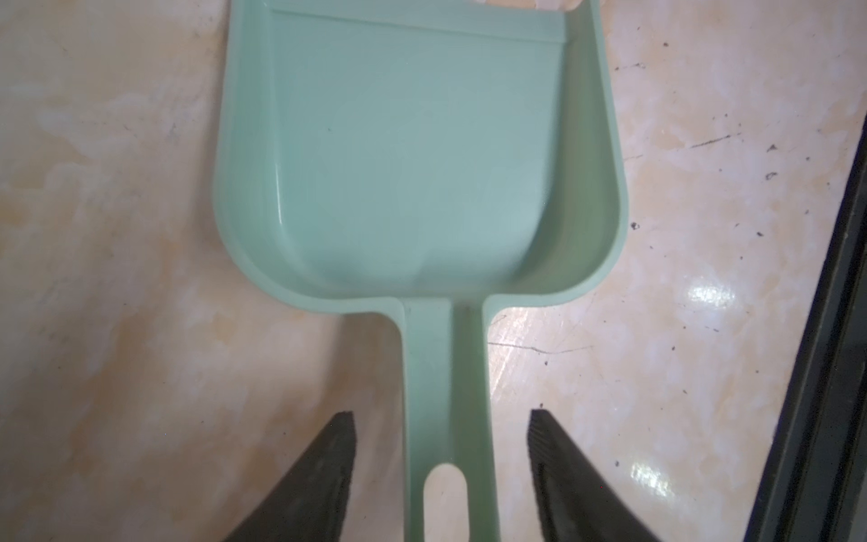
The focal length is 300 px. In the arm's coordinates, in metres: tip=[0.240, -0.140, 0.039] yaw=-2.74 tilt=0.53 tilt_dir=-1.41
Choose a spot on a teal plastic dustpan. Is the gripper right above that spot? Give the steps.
Teal plastic dustpan: at (420, 187)
Going straight down, the gripper lands at: (435, 433)
Offset right in the image ~ -0.003 m
Offset up in the image ~ 0.080 m
Image right, in the arm's axes = (cos(yaw), sin(yaw)) = (cos(-2.74), sin(-2.74)) = (-0.920, -0.391)
Image up, in the arm's axes = (-sin(yaw), cos(yaw)) = (0.391, -0.920)
Move = offset right * image right + offset up * image up = -0.003 * (-0.920, -0.391) + 0.080 * (0.391, -0.920) = (0.034, -0.072) m
Target = tip + move = (0.240, -0.140) + (0.034, -0.072) = (0.274, -0.212) m
Distance to move = sqrt(0.034**2 + (-0.072)**2) = 0.080 m
Lined up (within 0.02 m)? 0.080 >= 0.02, so no
